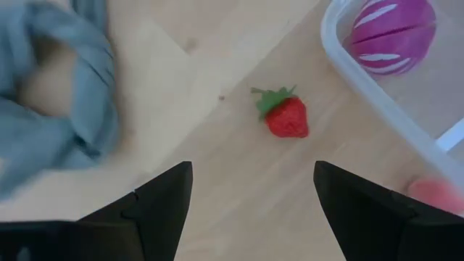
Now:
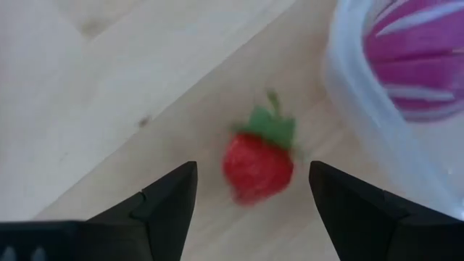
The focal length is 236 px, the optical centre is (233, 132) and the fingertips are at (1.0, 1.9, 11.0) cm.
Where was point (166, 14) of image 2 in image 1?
[230, 34]
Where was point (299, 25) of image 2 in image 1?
[309, 30]
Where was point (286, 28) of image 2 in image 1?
[302, 33]
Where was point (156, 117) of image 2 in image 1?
[228, 94]
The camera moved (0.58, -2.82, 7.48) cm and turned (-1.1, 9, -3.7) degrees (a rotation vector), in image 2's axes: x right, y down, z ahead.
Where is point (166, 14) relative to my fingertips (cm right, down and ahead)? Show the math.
Same point in image 1: (230, 34)
Lens distortion: small
Without the rotation = (230, 34) rotated by (1.1, -9, 3.7) degrees = (199, 26)
Disparity in x = 199 - 166 = 33 px
Pixels from centre = 199 - 233 = -34 px
Depth = (focal length · move right - pixels from centre · move ahead) / disparity = (236 · 0.58 - (-34) · 7.48) / 33 = (136.88 - (-254.32)) / 33 = 391.2 / 33 = 11.9 cm
Right of the camera = (x - centre x) · depth / focal length = (166 - 233) · 11.9 / 236 = -3.4 cm
Down from the camera = (y - centre y) · depth / focal length = (14 - 132) · 11.9 / 236 = -6.0 cm
Offset = (right, down, depth) - fingertips = (-3.4, -6.0, 11.9) - (1.0, 1.9, 11.0) = (-4.4, -7.9, 0.9) cm
Between the fingers? no
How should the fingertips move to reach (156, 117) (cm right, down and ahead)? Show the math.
Same point in image 1: (228, 94)
Lens distortion: small
Without the rotation = (228, 94) rotated by (1.1, -9, 3.7) degrees = (193, 87)
Disparity in x = 193 - 156 = 37 px
Pixels from centre = 193 - 233 = -40 px
Depth = (focal length · move right - pixels from centre · move ahead) / disparity = (236 · 0.58 - (-40) · 7.48) / 37 = (136.88 - (-299.2)) / 37 = 436.08 / 37 = 11.8 cm
Right of the camera = (x - centre x) · depth / focal length = (156 - 233) · 11.8 / 236 = -3.9 cm
Down from the camera = (y - centre y) · depth / focal length = (117 - 132) · 11.8 / 236 = -0.8 cm
Offset = (right, down, depth) - fingertips = (-3.9, -0.8, 11.8) - (1.0, 1.9, 11.0) = (-4.9, -2.7, 0.8) cm
Between the fingers? no
